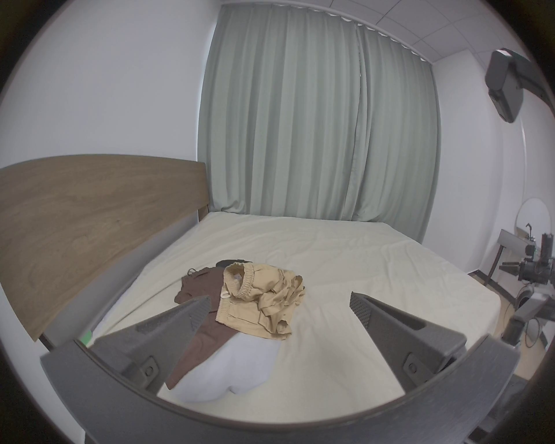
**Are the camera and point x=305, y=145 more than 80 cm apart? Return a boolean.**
True

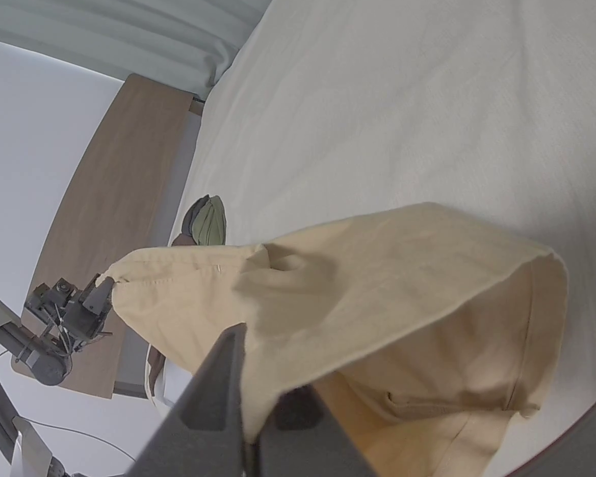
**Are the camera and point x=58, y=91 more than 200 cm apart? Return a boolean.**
False

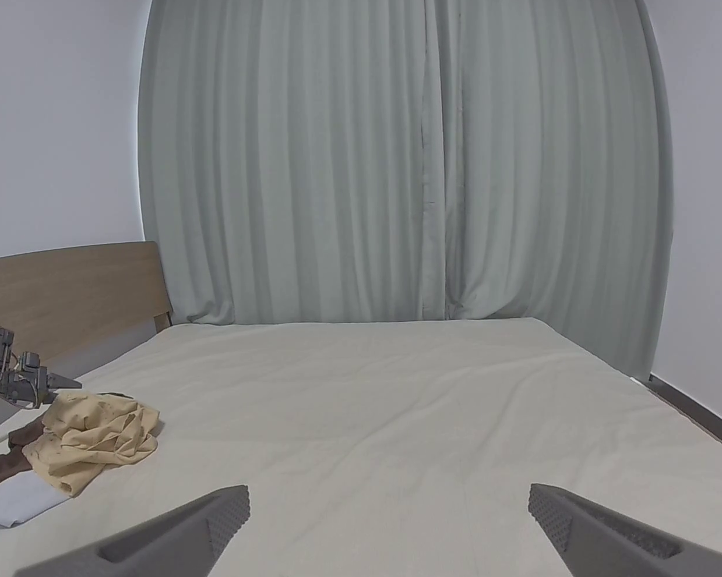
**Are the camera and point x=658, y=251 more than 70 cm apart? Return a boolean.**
True

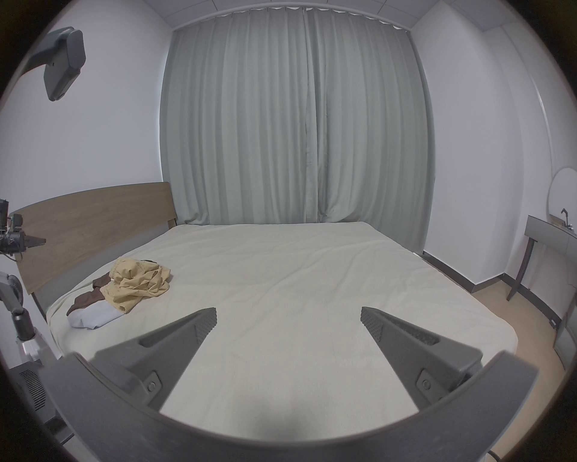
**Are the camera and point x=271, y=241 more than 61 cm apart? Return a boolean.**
True

